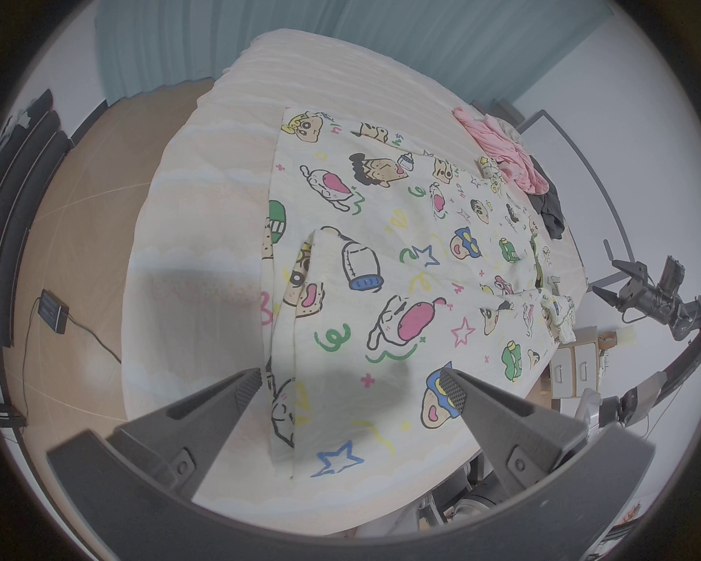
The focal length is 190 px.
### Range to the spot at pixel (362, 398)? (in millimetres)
Approximately 98 mm.

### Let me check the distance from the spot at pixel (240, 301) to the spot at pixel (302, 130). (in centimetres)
I get 18.5 cm.

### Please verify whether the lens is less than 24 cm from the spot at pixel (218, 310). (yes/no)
yes

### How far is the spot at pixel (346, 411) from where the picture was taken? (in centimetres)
9.2 cm.

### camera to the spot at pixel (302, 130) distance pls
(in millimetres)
It's 167 mm away.

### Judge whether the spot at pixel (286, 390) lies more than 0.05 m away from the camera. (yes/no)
yes

